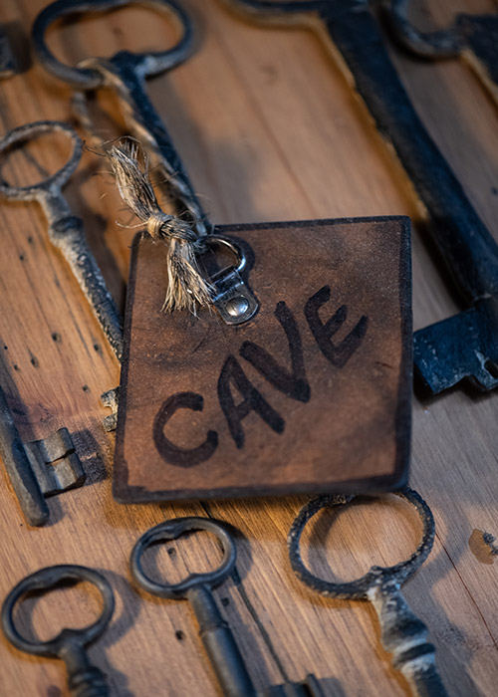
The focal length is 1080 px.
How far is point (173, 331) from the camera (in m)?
0.255
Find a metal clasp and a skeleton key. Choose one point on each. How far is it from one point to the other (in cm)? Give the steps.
Metal clasp: pixel (232, 288), depth ≈ 25.8 cm
Skeleton key: pixel (209, 610), depth ≈ 23.6 cm
Gap across the image ≈ 7.2 cm
Depth gap = 25.8 − 23.6 = 2.2 cm
Straight-line distance = √(gap across the image² + depth gap²) = √(7.2² + 2.2²) = 7.5 cm
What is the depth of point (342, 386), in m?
0.242
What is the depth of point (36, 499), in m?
0.249
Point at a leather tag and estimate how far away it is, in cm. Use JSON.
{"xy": [272, 369], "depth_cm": 24.7}
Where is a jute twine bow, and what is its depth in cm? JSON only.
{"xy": [161, 229], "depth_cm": 25.8}
